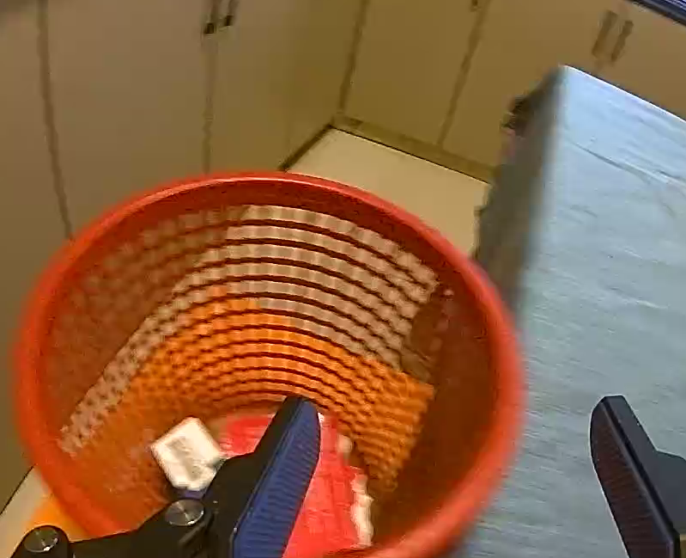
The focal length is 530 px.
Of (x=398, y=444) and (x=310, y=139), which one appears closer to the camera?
(x=398, y=444)

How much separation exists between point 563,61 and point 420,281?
4.378 ft

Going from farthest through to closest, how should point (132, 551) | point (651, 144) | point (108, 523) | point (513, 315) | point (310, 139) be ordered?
point (310, 139)
point (651, 144)
point (513, 315)
point (108, 523)
point (132, 551)

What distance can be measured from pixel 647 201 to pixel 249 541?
1.202ft

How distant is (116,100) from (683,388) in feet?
2.554

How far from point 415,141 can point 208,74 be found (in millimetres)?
902

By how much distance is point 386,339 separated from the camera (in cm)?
28.4

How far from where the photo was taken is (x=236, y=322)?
1.011 feet

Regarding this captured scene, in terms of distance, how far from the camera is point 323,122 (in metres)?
1.615

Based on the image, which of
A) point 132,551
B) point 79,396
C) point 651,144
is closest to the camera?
point 132,551

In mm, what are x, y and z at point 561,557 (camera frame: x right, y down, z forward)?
(69, 96, 149)

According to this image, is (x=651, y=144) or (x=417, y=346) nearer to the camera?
(x=417, y=346)

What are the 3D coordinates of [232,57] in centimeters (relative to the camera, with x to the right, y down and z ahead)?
(-23.3, -42.5, 95.7)

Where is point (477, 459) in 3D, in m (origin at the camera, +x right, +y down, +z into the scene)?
(0.045, 0.063, 0.172)

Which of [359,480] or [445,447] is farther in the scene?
[359,480]

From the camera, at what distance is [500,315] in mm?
221

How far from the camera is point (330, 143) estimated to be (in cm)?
168.4

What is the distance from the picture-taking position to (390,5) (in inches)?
55.47

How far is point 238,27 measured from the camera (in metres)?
0.920

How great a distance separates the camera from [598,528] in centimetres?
15.8

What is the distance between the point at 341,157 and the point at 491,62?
54.9 centimetres

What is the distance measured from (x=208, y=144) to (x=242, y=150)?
0.543 ft

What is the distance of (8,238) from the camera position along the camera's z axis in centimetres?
60.1
